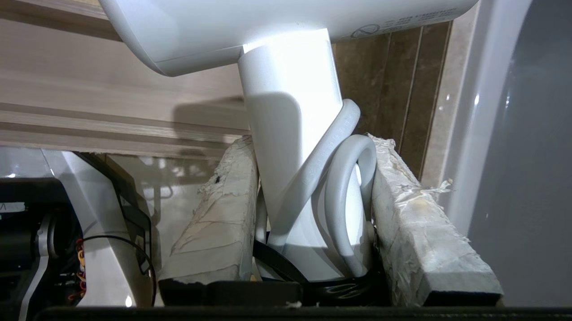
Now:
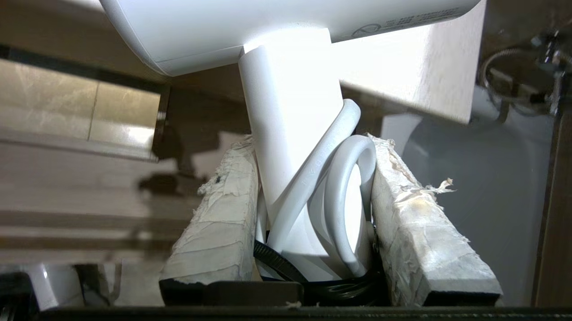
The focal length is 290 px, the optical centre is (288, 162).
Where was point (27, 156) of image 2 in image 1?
[34, 41]
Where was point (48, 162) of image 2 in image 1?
[60, 51]
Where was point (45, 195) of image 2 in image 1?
[62, 92]
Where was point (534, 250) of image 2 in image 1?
out of view
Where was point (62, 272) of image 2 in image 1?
[92, 185]
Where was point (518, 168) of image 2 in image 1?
out of view
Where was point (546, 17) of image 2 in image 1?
out of view
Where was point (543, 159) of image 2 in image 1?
out of view
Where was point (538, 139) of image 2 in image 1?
out of view
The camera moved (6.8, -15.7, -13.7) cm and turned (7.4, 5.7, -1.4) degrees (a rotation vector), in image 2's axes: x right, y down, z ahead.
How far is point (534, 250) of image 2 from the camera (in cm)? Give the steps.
In image 1: out of view, so can't triangulate
Depth by eye ≈ 93.2 cm
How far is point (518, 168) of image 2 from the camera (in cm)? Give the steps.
In image 1: out of view, so can't triangulate
Depth by eye ≈ 92.8 cm
